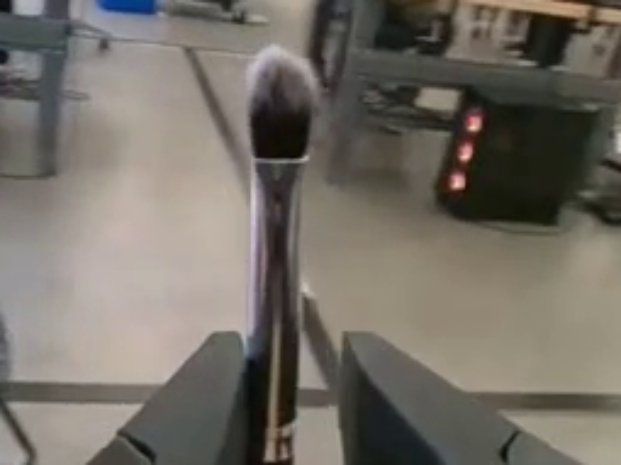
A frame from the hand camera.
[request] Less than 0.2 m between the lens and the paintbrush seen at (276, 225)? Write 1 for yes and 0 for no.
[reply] 1
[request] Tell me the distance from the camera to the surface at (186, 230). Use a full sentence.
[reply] Judging by eye, the surface at (186, 230) is 2.58 m from the camera.
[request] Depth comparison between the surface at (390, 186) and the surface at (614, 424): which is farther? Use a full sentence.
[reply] Of the surface at (390, 186) and the surface at (614, 424), the more distant from the viewpoint is the surface at (390, 186).
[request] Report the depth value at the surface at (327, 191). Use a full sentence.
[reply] The camera sees the surface at (327, 191) at a depth of 3.16 m.
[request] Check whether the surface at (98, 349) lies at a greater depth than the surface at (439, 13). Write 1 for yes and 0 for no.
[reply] 0
